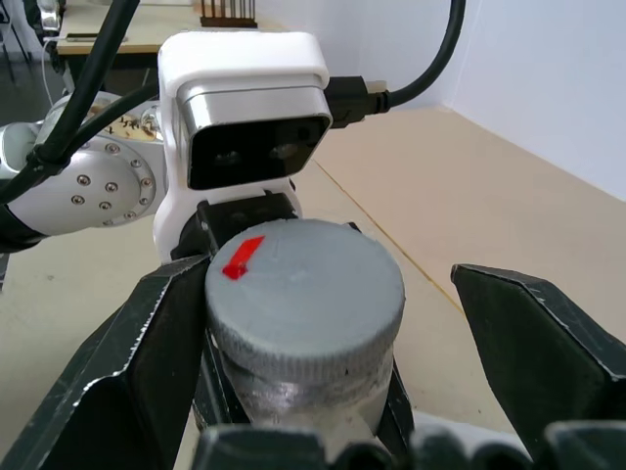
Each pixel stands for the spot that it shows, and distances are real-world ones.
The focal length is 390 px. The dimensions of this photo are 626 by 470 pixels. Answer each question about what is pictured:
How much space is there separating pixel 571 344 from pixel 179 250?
12.7 centimetres

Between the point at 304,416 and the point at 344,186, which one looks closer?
the point at 304,416

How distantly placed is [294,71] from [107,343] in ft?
0.260

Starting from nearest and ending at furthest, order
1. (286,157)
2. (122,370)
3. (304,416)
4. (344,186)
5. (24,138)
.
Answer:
(122,370) → (304,416) → (286,157) → (24,138) → (344,186)

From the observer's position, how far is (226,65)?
0.317 feet

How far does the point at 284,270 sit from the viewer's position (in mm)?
91

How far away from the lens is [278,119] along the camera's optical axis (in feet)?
0.338

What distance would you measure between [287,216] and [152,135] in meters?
0.101

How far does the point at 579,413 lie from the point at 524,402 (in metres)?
0.013

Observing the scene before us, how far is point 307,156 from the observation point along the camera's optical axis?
12.8cm

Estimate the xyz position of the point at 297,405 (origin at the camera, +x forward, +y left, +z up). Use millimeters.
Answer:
(82, 2, -37)

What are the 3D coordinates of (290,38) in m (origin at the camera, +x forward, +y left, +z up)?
(0.105, 0.005, 0.053)

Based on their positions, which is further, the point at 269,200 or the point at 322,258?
the point at 269,200

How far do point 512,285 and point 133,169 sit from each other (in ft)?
0.593

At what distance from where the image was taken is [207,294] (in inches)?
3.42

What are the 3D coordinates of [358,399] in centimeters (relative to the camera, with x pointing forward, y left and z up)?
(8.7, -1.2, -3.7)

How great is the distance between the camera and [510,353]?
0.078 meters

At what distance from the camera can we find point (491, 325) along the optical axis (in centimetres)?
8.5

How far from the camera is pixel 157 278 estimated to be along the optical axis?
2.88 inches

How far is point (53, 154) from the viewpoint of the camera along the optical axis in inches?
5.06

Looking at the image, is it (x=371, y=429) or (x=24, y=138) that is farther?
(x=24, y=138)

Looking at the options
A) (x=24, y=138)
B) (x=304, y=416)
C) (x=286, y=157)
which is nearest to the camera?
(x=304, y=416)

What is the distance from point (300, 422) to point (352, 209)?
16.61 inches
